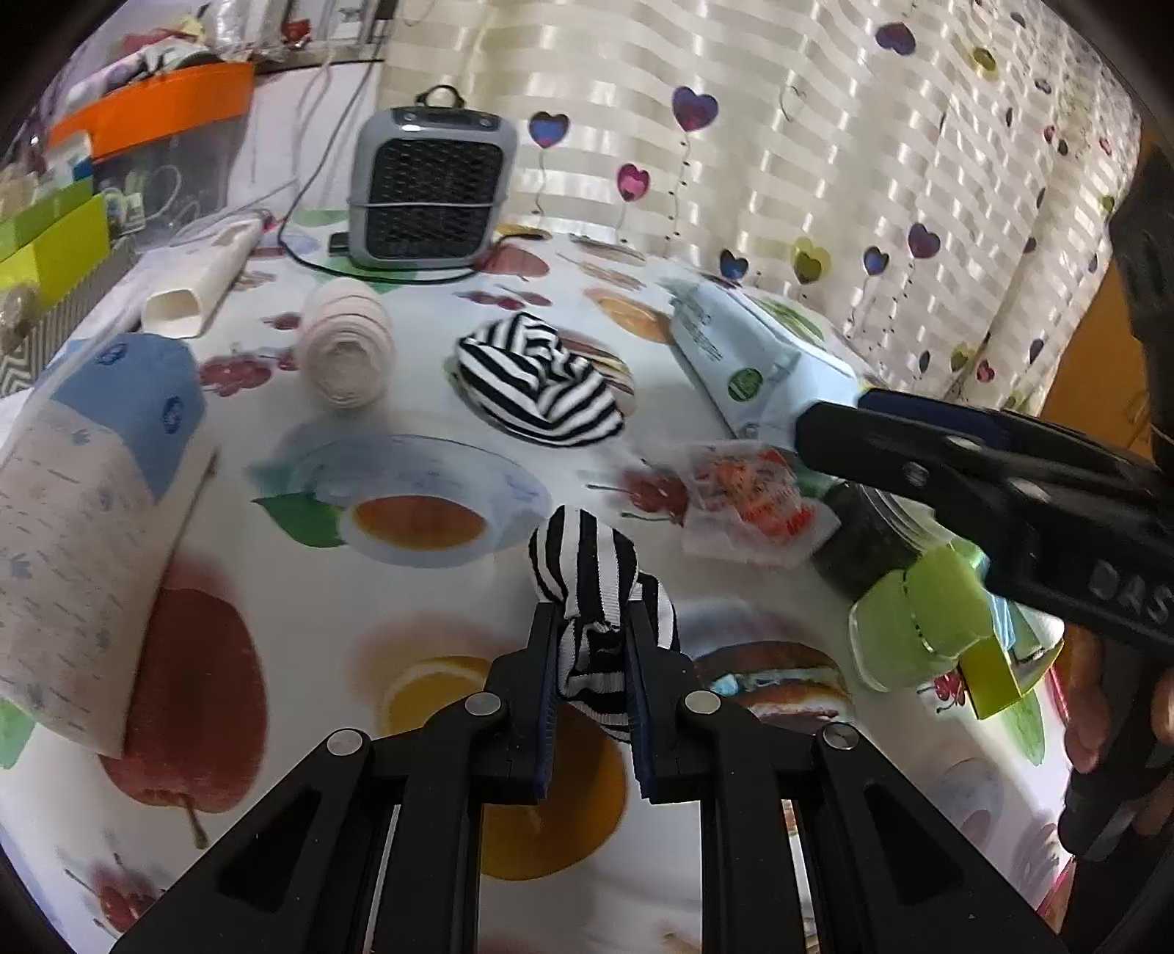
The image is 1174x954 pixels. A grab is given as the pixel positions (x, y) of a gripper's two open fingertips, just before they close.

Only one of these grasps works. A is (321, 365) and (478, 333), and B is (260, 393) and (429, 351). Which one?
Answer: B

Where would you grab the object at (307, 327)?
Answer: [[281, 357], [409, 341]]

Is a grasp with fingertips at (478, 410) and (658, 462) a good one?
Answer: No

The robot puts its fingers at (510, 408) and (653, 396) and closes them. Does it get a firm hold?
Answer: No

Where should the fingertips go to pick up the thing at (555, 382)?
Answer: [[481, 452], [625, 412]]

